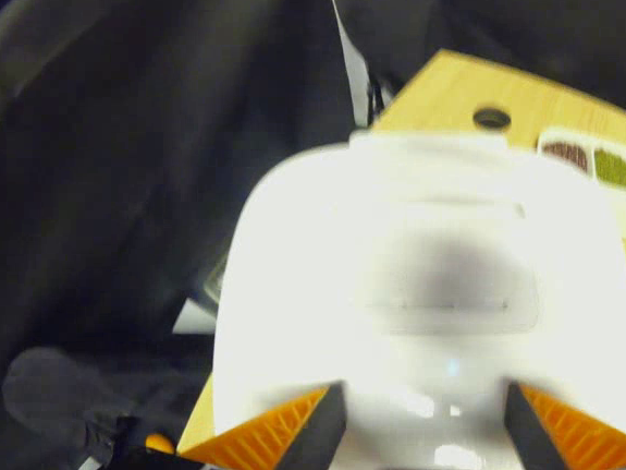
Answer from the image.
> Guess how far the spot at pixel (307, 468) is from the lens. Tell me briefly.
0.102 metres or so.
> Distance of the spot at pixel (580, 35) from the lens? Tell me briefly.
Close to 0.359 metres.
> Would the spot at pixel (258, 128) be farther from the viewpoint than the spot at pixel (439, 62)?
yes
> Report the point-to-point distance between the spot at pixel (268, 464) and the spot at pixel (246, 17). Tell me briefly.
Somewhere around 0.764 metres.
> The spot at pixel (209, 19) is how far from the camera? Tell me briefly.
Roughly 0.516 metres.
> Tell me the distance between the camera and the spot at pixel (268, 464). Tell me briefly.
Depth: 0.089 metres.
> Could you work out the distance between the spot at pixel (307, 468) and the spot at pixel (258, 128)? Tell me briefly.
Around 0.833 metres, point to point.
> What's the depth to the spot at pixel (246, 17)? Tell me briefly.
Looks like 0.576 metres.
